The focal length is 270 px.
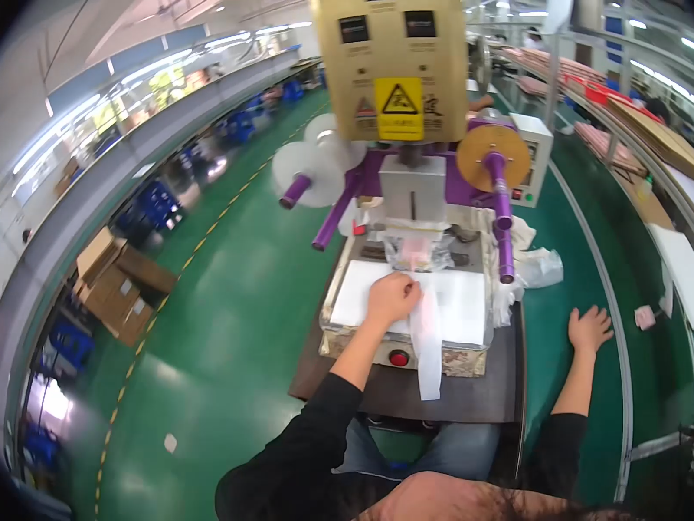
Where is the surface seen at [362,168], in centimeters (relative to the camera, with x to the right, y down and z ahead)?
(3.7, -22.0, 61.8)

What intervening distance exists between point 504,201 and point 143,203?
3201 millimetres

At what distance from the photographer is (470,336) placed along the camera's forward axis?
500 millimetres

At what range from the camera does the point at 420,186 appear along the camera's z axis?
474mm

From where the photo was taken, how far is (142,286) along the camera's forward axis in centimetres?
162.3

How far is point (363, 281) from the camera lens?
64.1 cm

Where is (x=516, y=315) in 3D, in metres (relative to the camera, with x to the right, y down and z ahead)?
(0.434, 0.143, 0.580)

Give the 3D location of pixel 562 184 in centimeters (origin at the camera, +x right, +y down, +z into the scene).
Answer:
(86.3, -30.6, 78.1)

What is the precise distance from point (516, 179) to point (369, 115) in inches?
12.48

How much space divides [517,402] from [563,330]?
0.200 metres

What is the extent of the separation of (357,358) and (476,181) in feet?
1.361

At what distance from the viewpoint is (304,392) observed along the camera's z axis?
1.872ft

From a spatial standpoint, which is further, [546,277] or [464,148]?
[546,277]

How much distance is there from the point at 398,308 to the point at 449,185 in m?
0.303

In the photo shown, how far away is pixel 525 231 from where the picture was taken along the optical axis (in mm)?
669

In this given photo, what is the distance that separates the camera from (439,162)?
450 mm

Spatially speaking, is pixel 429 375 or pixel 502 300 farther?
pixel 502 300

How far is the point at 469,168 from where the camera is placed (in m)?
0.451

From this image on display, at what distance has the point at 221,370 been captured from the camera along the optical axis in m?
2.252

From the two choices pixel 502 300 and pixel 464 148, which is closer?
pixel 464 148

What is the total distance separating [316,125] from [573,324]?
763 mm
